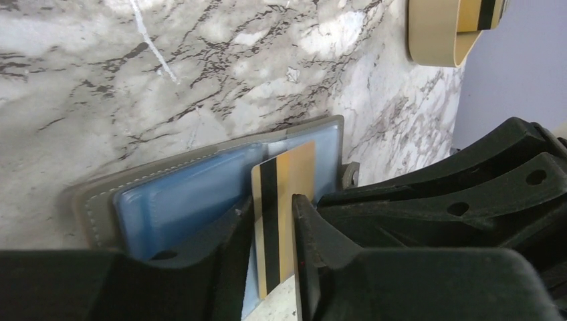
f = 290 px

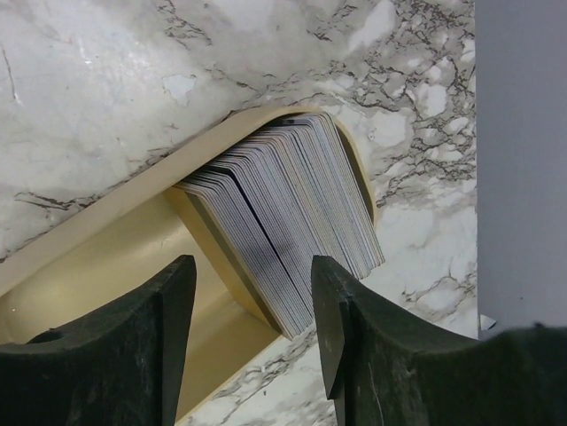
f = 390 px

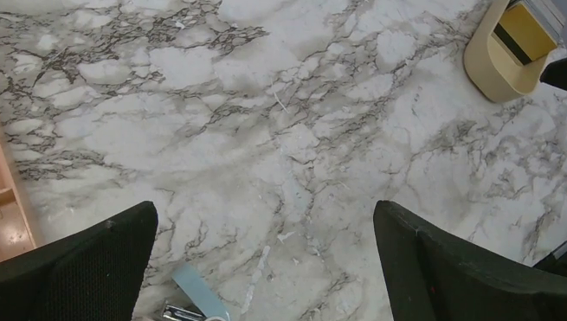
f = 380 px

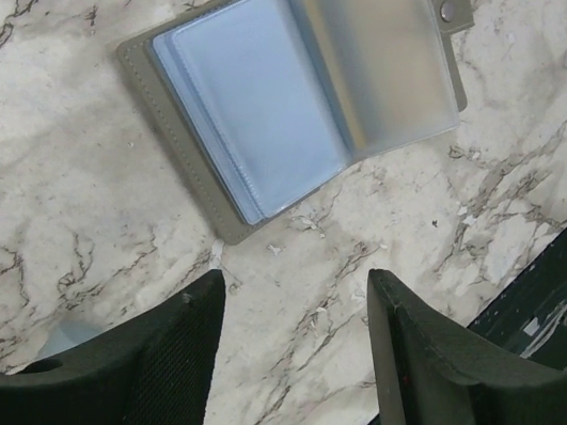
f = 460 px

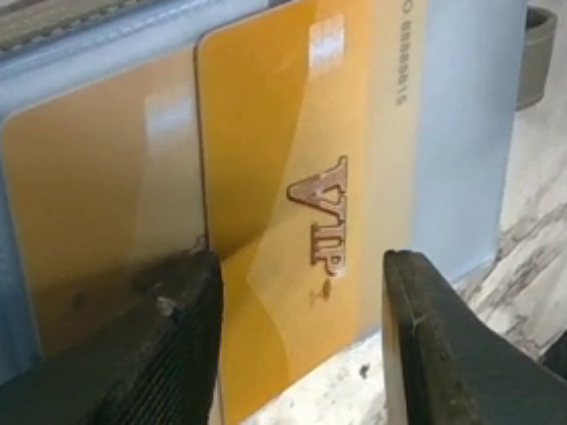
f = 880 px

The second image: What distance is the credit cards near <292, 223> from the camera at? 162 millimetres.
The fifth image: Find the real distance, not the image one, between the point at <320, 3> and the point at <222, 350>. 65 millimetres.
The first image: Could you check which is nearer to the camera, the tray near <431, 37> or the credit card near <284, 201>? The credit card.
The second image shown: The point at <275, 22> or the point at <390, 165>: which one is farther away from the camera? The point at <390, 165>.
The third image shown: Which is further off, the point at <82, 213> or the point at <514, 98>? The point at <514, 98>.
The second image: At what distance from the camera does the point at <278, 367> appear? 260 millimetres.
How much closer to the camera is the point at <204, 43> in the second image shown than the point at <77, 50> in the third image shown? 128 millimetres.
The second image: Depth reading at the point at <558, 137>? 293 millimetres.
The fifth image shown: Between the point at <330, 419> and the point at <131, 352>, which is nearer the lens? The point at <131, 352>.
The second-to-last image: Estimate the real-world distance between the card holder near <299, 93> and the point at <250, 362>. 149 millimetres.
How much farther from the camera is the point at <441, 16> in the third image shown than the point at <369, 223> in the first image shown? 353 millimetres.
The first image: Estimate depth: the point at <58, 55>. 81 millimetres.
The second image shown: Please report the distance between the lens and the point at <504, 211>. 357 millimetres.
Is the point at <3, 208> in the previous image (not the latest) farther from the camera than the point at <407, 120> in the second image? No.
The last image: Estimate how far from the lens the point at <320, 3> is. 143 millimetres.
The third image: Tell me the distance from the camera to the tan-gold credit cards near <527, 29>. 521 millimetres.
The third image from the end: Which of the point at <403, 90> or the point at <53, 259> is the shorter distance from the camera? The point at <53, 259>.
